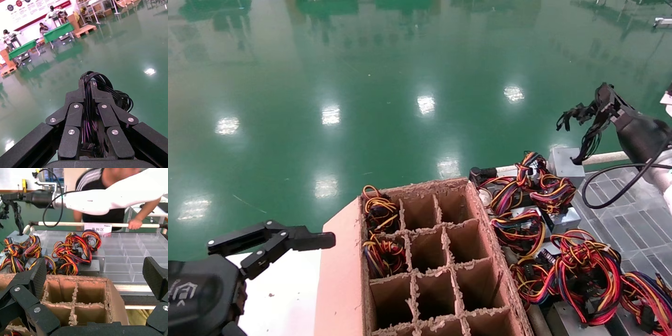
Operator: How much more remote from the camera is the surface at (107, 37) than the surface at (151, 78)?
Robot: 2.39 metres
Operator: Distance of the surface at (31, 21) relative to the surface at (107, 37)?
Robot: 4.45 metres
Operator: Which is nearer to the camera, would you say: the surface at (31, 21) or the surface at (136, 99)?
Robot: the surface at (136, 99)
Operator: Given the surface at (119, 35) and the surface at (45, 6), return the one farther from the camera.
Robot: the surface at (45, 6)
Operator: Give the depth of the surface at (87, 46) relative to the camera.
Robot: 4.69 metres
